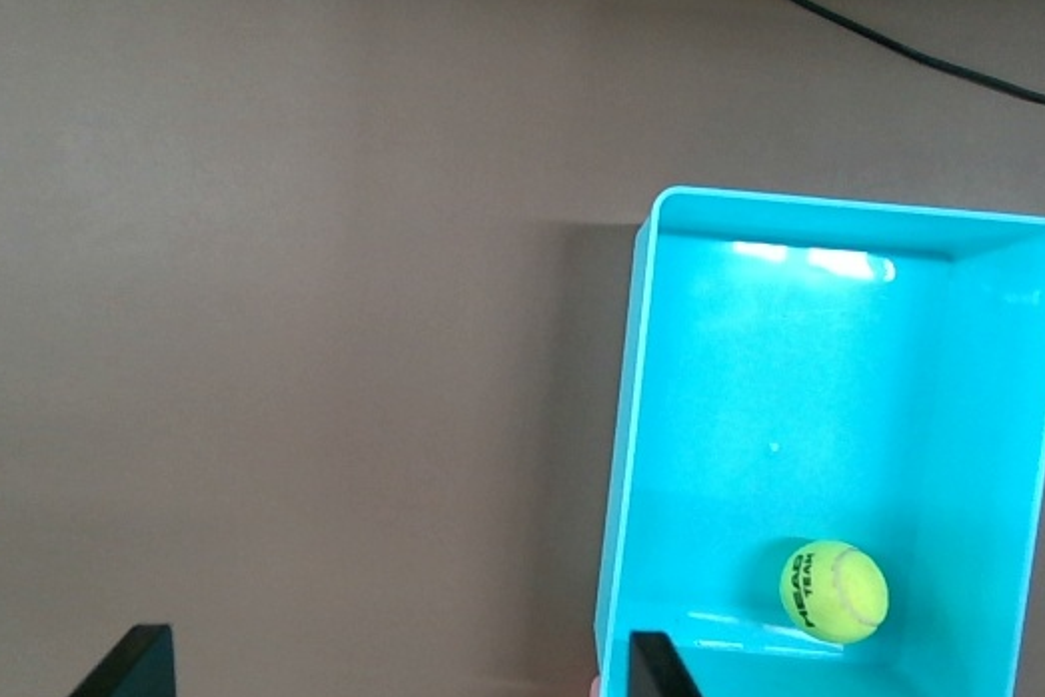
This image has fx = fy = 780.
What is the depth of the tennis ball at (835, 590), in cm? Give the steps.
True size ≈ 6.3 cm
Opposite edges: (799, 627), (868, 557)
Apparent size = √((868 − 799)² + (627 − 557)²) = 98 px
Depth = focal length × true size ÷ apparent size = 780 × 6.3 ÷ 98 = 50.1 cm
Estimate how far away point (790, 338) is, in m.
0.534
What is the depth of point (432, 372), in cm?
55.2
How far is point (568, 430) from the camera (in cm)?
55.1
